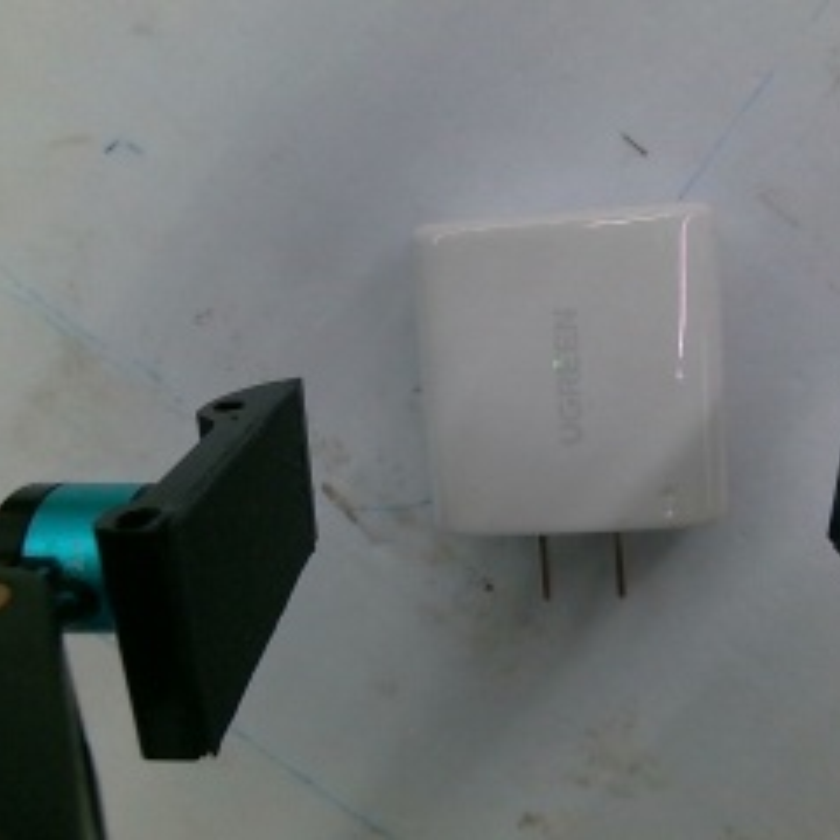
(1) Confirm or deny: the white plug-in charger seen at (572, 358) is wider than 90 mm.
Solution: No
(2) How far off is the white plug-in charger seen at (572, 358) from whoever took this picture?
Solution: 119 mm
